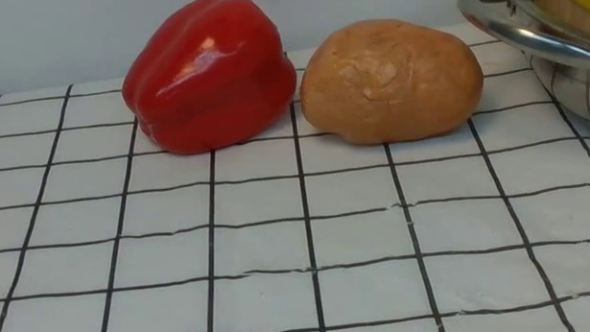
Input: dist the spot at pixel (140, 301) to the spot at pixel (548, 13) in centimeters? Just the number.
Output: 24.9
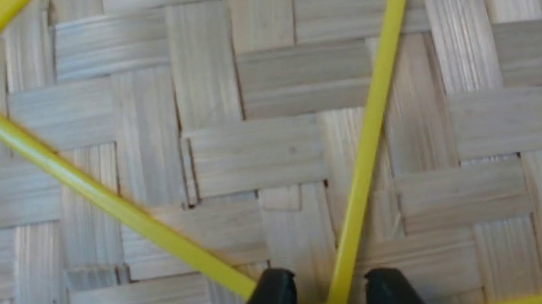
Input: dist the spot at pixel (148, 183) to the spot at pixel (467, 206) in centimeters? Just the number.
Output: 6.6
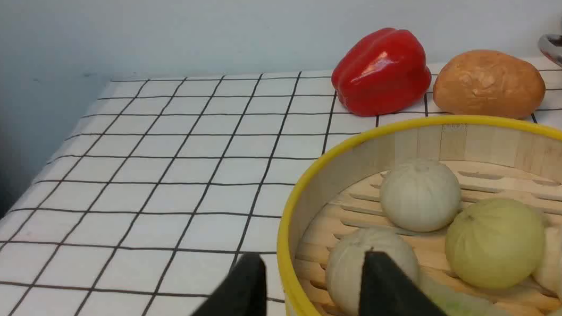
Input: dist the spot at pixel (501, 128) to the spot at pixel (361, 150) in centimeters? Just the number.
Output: 9.4
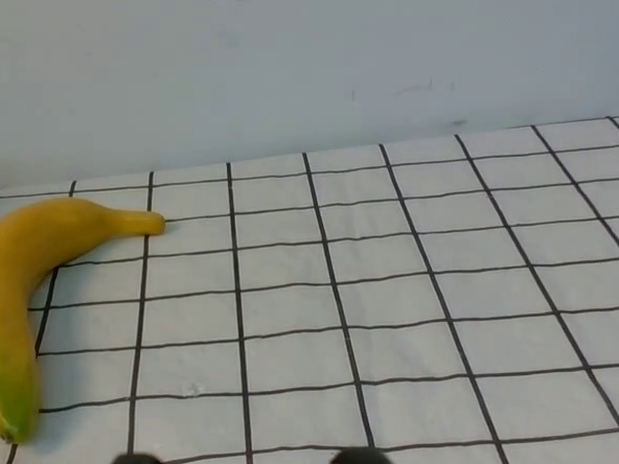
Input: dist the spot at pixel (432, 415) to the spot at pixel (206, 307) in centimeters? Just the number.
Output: 13.0
